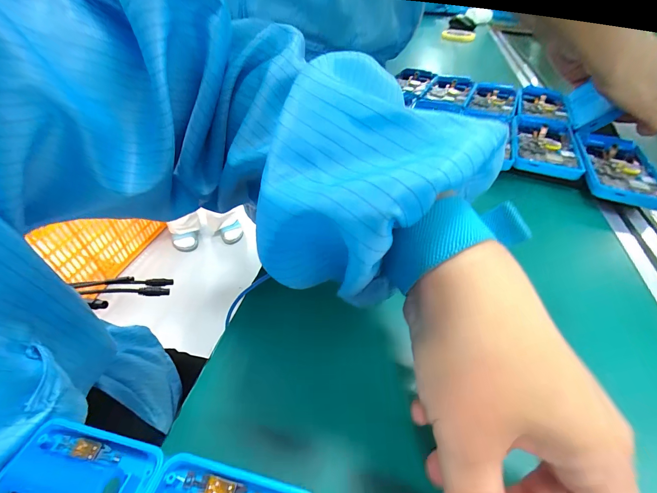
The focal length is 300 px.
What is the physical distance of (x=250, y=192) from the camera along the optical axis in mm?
212

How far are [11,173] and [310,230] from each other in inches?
5.08

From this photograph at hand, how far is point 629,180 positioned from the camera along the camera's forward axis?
1.009 feet

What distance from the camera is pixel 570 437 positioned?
0.087m

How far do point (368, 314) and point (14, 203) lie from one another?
0.187 metres

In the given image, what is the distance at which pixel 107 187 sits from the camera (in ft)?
0.479

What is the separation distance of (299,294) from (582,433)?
0.158 meters

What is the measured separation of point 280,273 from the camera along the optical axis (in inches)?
5.09

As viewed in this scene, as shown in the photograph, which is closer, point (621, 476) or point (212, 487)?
point (621, 476)

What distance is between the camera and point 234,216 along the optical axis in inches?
50.10

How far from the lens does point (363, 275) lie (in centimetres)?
9.8

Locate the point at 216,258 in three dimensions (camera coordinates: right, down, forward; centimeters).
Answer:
(-45.3, 4.9, 120.7)

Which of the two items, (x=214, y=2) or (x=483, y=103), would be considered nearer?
(x=214, y=2)

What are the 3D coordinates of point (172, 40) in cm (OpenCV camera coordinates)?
(-7.7, -10.2, 14.7)

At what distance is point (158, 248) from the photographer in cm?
118.7

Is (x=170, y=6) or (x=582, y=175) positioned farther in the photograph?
(x=582, y=175)

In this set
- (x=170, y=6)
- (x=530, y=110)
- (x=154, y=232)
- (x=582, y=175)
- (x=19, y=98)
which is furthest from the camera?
(x=154, y=232)

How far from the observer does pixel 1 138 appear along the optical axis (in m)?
0.117

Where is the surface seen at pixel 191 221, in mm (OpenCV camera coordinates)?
(-547, -98, 1186)

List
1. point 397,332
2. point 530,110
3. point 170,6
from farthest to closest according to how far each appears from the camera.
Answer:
point 530,110, point 397,332, point 170,6

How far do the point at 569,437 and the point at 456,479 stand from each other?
3.7cm

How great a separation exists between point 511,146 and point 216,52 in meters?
0.338

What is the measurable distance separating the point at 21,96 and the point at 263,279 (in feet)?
0.485
